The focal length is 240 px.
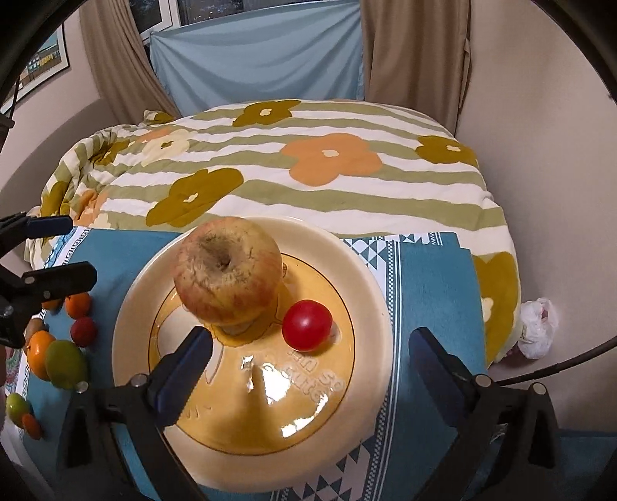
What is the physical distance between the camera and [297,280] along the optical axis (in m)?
0.18

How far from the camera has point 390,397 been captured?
0.436ft

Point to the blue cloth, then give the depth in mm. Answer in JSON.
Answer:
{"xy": [432, 277], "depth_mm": 177}

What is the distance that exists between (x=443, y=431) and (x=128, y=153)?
1.32 metres

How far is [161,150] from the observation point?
76.2 cm

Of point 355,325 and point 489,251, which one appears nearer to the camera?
point 355,325

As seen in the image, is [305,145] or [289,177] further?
[305,145]

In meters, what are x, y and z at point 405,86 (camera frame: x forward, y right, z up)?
(0.871, 0.484, 0.894)

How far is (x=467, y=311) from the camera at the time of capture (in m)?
0.15

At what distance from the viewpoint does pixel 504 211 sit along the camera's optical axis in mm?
614

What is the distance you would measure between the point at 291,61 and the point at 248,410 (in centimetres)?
146.6

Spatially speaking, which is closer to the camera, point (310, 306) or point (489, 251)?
point (310, 306)

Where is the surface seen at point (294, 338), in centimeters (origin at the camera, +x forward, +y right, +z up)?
(14.0, -0.9, -4.6)

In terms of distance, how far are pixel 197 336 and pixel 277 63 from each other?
144.7cm

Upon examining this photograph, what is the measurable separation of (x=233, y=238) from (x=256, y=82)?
1.42m

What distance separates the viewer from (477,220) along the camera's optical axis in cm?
43.6

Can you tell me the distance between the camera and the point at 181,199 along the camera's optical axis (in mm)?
578

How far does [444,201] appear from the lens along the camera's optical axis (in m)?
0.48
